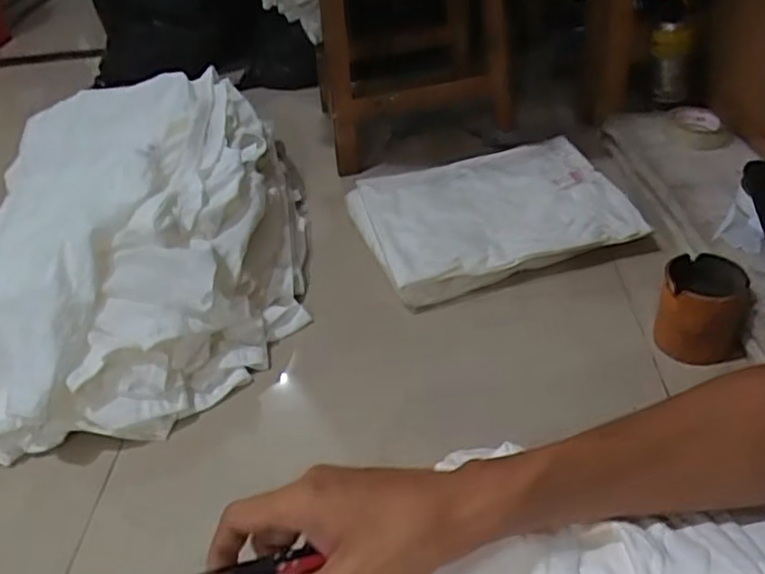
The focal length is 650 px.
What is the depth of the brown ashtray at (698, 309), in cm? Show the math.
Edge pixels: (703, 253), (703, 366)
True size ≈ 12.2 cm
Size in pixels = 366 - 253 = 113 px
Depth = focal length × true size / size in pixels = 650 × 12.2 / 113 = 70.2 cm
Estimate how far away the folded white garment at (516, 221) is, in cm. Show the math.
Edge pixels: (372, 254), (607, 178)
True size ≈ 34.9 cm
Size in pixels = √((607 - 372)² + (254 - 178)²) = 247 px
Depth = focal length × true size / size in pixels = 650 × 34.9 / 247 = 91.8 cm
